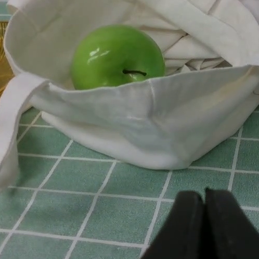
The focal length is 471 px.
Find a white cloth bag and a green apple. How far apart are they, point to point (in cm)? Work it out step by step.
White cloth bag: at (158, 120), depth ≈ 31.3 cm
Green apple: at (118, 57), depth ≈ 39.0 cm
Gap across the image ≈ 6.3 cm
Depth gap = 39.0 − 31.3 = 7.7 cm
Distance = √(gap across the image² + depth gap²) = √(6.3² + 7.7²) = 9.9 cm
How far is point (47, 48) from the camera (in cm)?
41.7
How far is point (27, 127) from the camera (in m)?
0.444
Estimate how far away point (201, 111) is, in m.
0.338
